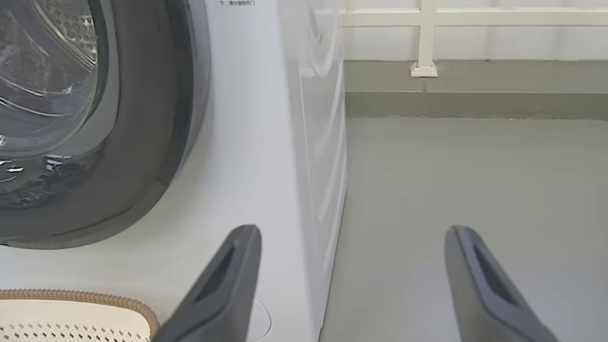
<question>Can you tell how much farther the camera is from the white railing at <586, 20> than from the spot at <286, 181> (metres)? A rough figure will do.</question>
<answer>0.57 meters.</answer>
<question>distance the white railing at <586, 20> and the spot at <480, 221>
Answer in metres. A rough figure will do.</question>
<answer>0.60 meters.</answer>
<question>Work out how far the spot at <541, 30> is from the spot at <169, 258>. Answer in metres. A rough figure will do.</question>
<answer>1.06 meters.</answer>
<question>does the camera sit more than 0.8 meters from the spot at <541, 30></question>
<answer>Yes.</answer>
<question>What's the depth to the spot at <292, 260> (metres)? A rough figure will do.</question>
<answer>0.49 meters.</answer>
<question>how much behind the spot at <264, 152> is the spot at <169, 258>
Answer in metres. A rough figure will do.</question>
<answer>0.10 meters.</answer>
